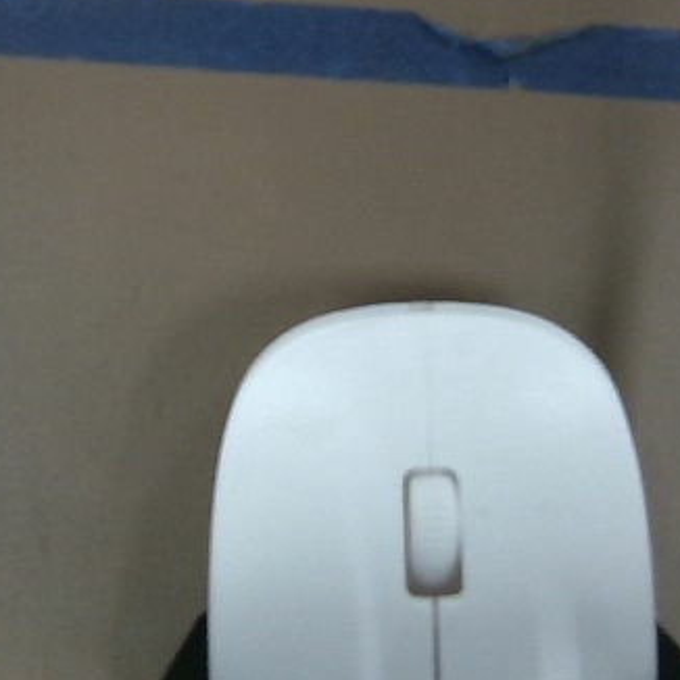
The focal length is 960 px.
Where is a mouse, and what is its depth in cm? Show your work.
Location: (432, 624)
Opposite edges: (211, 552), (649, 552)
Size in pixels = 649 − 211 = 438 px
Actual size ≈ 5.7 cm
Distance = focal length × actual size ÷ size in pixels = 960 × 5.7 ÷ 438 = 12.5 cm
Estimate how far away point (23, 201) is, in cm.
14.0
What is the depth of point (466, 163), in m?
0.14
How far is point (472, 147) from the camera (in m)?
0.14
